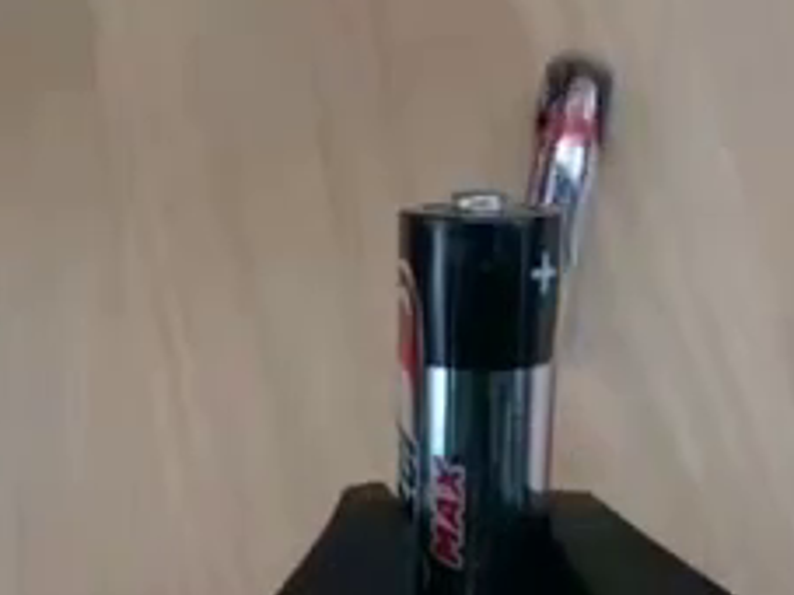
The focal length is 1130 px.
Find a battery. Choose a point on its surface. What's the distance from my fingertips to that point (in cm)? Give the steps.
Where the fingertips would meet: pixel (486, 529), depth ≈ 10.9 cm
Battery: pixel (480, 243), depth ≈ 9.2 cm
Forward = object depth - fingertip depth = 9.2 - 10.9 = -1.7 cm
Right of the fingertips ≈ -0.2 cm
Down from the fingertips ≈ -2.6 cm
Distance = √(forward² + right² + down²) = √((-1.7)² + (-0.2)² + (-2.6)²) = 3.1 cm
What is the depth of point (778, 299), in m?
0.156
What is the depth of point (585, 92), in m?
0.164
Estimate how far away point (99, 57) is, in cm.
19.1
